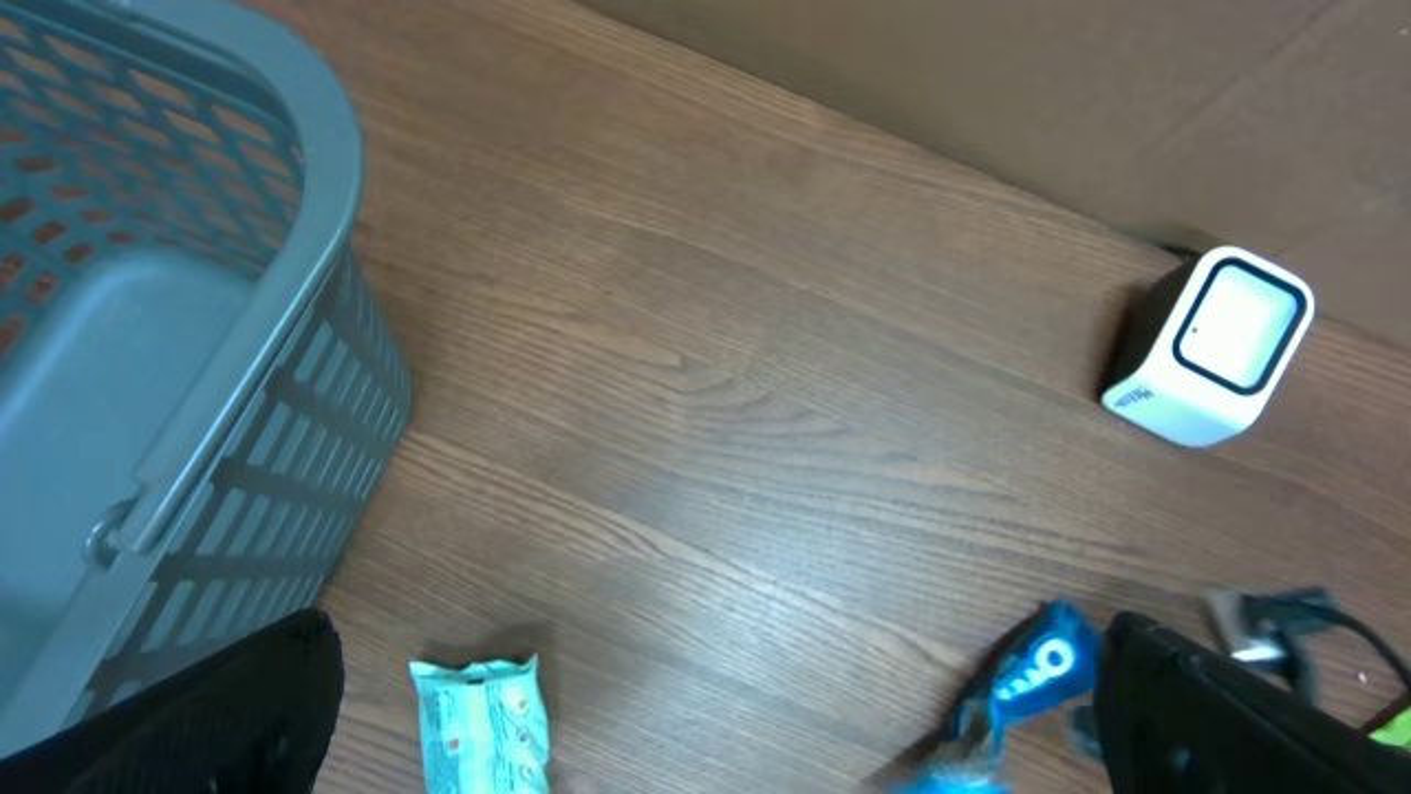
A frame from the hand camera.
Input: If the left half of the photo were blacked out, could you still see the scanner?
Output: yes
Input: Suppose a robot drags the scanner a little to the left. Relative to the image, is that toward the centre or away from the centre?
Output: toward the centre
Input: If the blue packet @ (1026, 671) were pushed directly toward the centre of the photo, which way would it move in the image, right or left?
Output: left
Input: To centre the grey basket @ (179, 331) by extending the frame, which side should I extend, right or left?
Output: left
